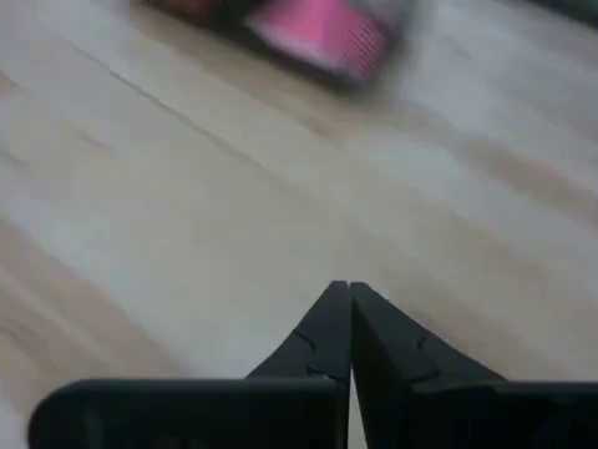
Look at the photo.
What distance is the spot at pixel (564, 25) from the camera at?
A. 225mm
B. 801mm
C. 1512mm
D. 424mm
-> D
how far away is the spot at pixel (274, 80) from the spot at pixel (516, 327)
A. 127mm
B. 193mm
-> B
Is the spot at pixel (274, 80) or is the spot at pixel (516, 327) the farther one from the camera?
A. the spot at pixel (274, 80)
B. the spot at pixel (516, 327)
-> A
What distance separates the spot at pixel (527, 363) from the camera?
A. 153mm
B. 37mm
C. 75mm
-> A
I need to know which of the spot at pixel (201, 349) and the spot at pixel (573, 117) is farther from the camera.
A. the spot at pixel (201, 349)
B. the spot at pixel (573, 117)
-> B
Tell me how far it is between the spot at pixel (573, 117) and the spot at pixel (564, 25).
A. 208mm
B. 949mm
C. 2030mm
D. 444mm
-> A
